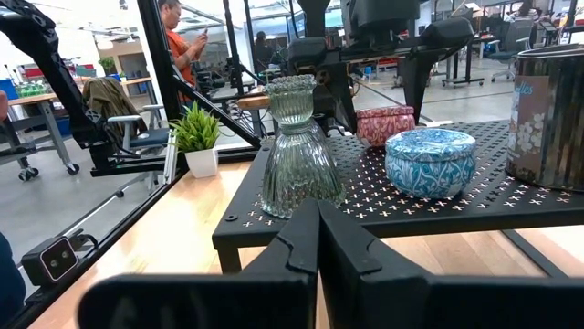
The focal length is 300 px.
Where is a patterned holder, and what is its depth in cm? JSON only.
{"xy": [384, 122], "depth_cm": 32.4}
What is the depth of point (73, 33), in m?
3.380
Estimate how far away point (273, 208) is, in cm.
21.6
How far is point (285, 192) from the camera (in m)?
0.211
